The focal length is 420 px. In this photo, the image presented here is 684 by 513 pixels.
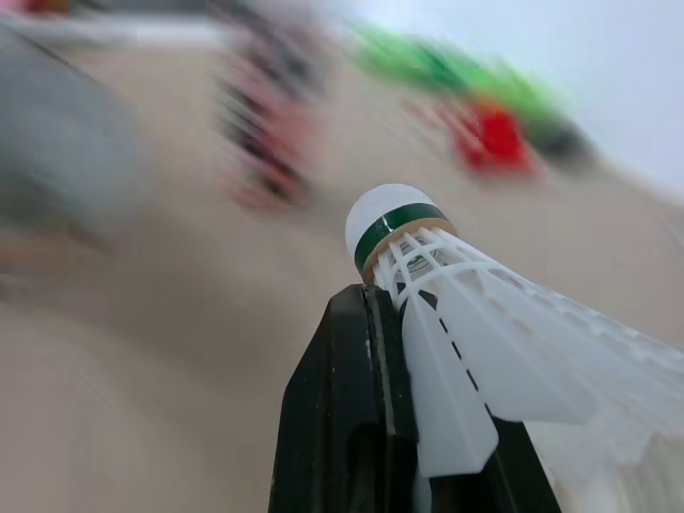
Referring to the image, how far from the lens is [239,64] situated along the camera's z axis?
0.901 ft

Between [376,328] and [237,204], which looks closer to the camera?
[376,328]

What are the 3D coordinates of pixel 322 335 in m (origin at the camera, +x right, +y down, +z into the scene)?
(-0.004, 0.013, 0.070)

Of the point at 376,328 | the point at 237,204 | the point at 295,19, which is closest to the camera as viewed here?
the point at 376,328

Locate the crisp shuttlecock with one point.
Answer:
[449, 310]

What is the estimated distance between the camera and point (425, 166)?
457mm

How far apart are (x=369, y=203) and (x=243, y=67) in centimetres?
21.7

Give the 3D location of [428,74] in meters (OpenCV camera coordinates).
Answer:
(0.136, -0.299, 0.664)

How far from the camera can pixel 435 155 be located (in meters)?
0.482

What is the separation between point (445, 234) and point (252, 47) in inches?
9.12

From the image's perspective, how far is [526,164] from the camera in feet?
1.692

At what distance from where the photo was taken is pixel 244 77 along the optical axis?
0.911ft

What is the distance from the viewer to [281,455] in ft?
0.193

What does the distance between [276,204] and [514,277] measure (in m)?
0.286

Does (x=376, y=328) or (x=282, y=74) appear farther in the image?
(x=282, y=74)

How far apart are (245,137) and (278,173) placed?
3.8cm

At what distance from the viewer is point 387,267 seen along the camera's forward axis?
88 millimetres

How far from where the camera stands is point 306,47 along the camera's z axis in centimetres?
27.0
